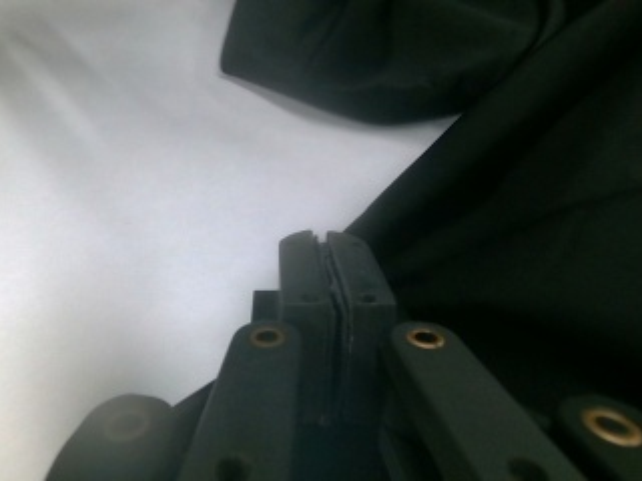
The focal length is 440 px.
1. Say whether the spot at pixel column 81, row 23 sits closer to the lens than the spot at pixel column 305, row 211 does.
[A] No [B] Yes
[A] No
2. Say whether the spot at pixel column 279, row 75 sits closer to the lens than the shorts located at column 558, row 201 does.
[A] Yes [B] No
[B] No
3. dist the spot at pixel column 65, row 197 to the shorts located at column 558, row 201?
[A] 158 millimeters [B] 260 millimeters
[A] 158 millimeters
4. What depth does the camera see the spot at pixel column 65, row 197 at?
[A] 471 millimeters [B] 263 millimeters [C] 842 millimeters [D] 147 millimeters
[D] 147 millimeters
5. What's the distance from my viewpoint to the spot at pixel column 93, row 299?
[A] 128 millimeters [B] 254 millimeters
[A] 128 millimeters
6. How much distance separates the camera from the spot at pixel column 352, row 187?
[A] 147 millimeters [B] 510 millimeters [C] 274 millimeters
[A] 147 millimeters
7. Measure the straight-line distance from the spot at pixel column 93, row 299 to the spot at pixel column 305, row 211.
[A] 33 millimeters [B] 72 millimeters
[B] 72 millimeters
